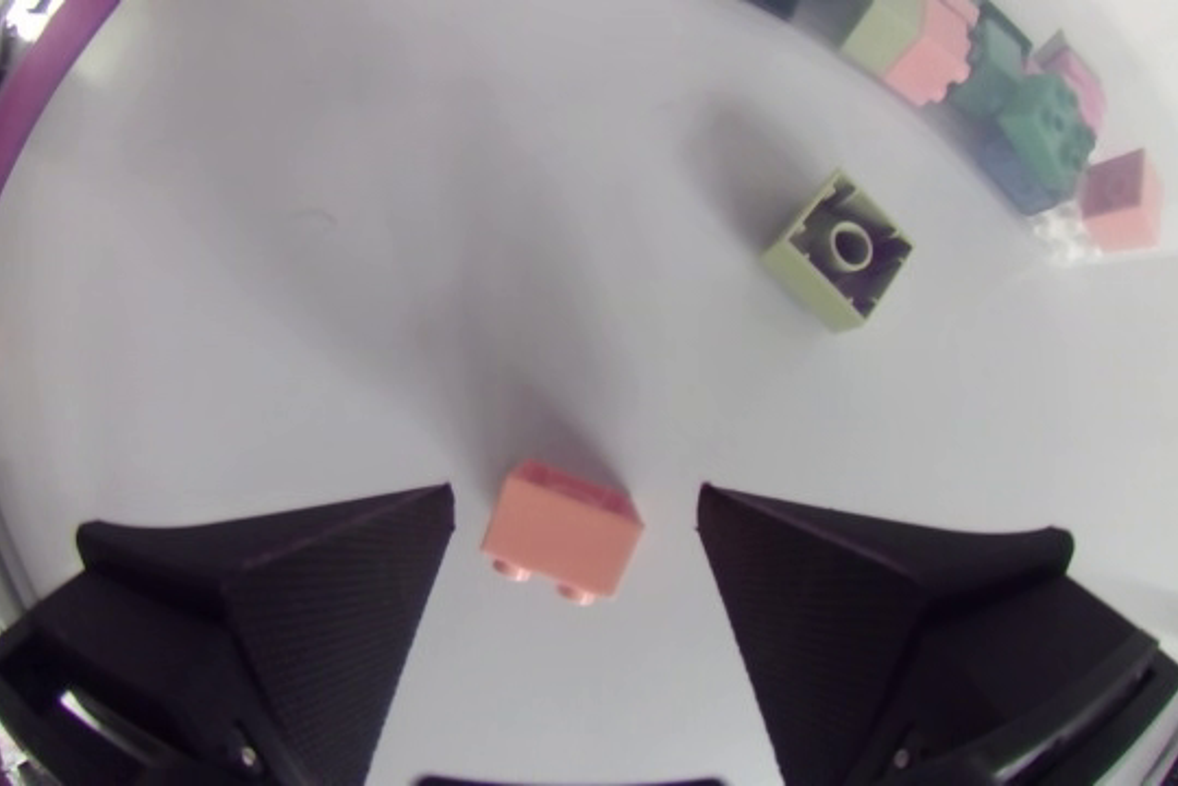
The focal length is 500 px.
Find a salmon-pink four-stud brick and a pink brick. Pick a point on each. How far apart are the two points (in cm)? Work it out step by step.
Salmon-pink four-stud brick: at (566, 522), depth ≈ 10.2 cm
Pink brick: at (930, 68), depth ≈ 11.1 cm
Difference across the image ≈ 17.7 cm
Depth difference = 11.1 - 10.2 = 0.9 cm
Distance = sqrt(difference across the image^2 + depth difference^2) = sqrt(17.7^2 + 0.9^2) = 17.7 cm
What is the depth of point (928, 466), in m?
0.130
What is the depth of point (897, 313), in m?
0.133
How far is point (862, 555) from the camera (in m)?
0.052
